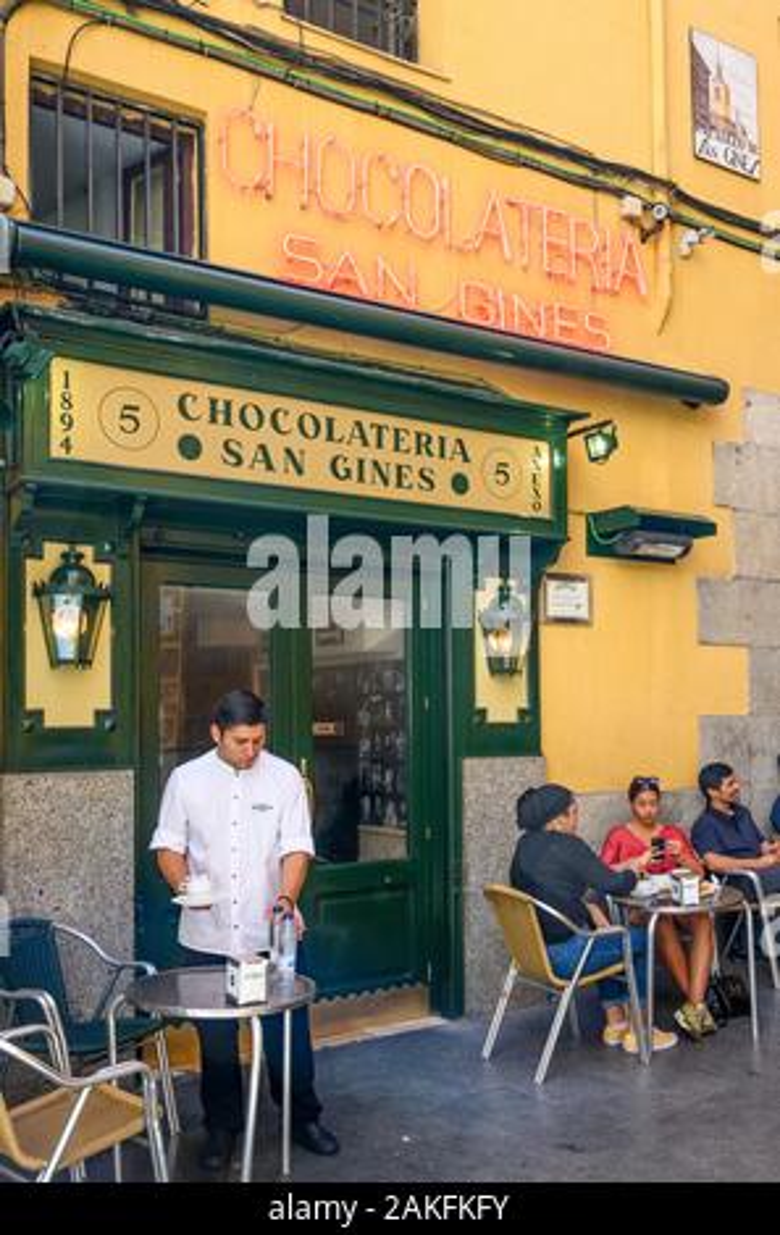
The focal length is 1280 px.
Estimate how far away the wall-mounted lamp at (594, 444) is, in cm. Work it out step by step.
Edge pixels: (568, 437), (619, 437)
Physical span ≈ 27.8 cm
Span in the image = 619 − 568 = 51 px
Depth = focal length × physical span ÷ span in the image = 1280 × 27.8 ÷ 51 = 697.7 cm
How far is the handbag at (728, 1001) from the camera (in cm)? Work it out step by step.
Edge pixels: (724, 972), (724, 1025)
Physical span ≈ 27.6 cm
Span in the image = 1025 − 972 = 53 px
Depth = focal length × physical span ÷ span in the image = 1280 × 27.6 ÷ 53 = 666.6 cm
